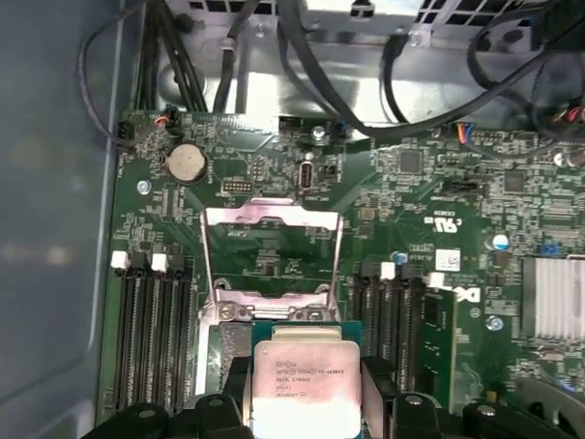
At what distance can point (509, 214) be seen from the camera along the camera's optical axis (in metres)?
0.213

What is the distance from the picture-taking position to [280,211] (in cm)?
21.0

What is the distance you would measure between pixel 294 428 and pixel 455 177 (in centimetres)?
15.3

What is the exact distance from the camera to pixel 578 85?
0.227m

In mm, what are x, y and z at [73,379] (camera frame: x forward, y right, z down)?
(181, -106, 78)

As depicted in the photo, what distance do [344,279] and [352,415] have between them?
0.073 metres

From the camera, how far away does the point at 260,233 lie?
0.687 ft

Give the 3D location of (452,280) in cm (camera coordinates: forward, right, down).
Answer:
(20.9, 8.7, 3.3)

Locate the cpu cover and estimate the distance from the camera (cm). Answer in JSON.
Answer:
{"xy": [271, 214], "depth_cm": 20.9}

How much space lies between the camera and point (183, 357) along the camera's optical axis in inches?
7.93

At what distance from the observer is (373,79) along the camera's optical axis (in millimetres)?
231

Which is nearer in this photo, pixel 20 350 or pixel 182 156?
pixel 20 350

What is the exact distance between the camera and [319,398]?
5.97 inches

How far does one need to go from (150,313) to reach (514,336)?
19.6cm

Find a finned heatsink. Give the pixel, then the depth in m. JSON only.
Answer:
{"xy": [557, 298], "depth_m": 0.198}

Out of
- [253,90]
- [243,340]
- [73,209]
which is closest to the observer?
[73,209]

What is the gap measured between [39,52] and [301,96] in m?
0.134

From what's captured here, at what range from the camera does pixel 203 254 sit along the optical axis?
0.209m

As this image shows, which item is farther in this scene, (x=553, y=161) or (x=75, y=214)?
(x=553, y=161)
